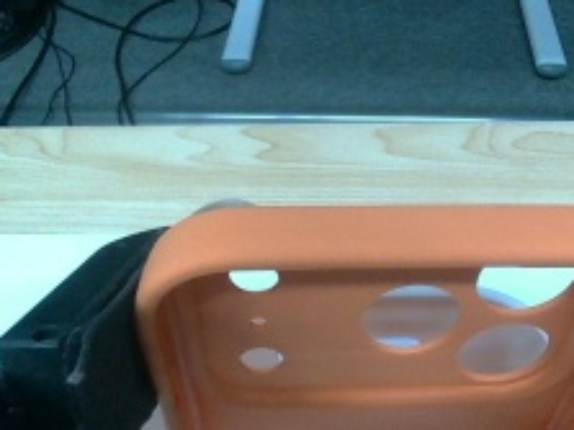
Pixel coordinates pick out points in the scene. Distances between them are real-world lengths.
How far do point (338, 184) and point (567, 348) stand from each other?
0.223m

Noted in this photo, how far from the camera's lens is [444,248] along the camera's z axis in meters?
0.069

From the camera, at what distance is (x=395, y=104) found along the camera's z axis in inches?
49.71

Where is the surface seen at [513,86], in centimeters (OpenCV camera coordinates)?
(52.9, -30.1, 127.2)

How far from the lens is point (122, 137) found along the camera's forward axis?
13.66 inches

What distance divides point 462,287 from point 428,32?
1456 mm

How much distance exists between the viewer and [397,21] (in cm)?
144.7

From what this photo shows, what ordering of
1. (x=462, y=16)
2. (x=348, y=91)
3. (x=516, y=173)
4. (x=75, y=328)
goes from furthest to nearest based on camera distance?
(x=462, y=16) > (x=348, y=91) > (x=516, y=173) > (x=75, y=328)

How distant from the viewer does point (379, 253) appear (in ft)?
0.224

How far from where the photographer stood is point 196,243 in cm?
7.3

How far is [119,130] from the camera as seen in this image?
35.2cm

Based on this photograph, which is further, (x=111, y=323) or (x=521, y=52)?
(x=521, y=52)

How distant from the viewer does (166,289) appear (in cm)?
7.3

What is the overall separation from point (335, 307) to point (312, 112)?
1210mm

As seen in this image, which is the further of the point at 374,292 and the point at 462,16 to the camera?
the point at 462,16

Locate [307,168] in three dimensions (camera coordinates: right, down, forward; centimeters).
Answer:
(1.2, -2.6, 31.6)

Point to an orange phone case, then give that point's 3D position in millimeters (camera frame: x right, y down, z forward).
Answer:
(395, 377), at (18, 27, 90)

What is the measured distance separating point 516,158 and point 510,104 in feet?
3.345
